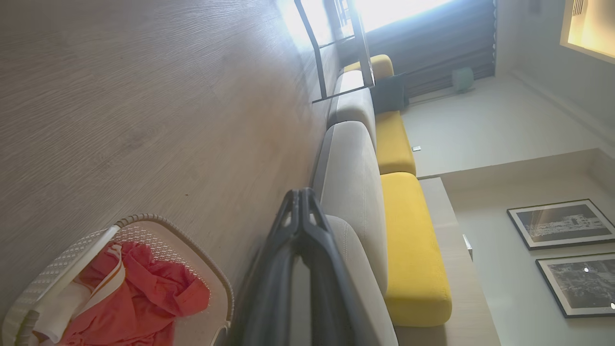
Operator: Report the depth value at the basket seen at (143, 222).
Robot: ~36.7 cm
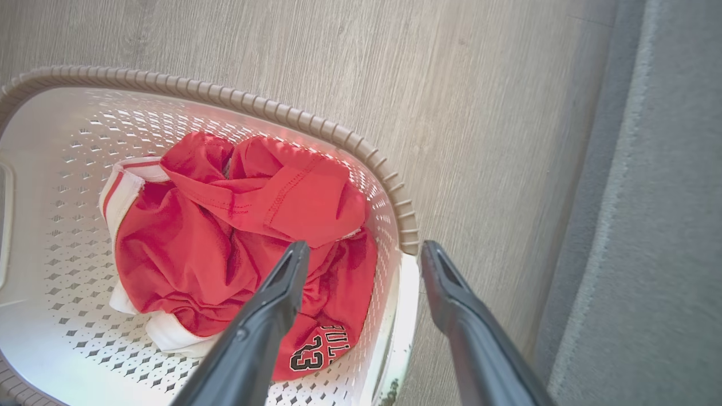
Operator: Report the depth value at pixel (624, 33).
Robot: ~28.2 cm
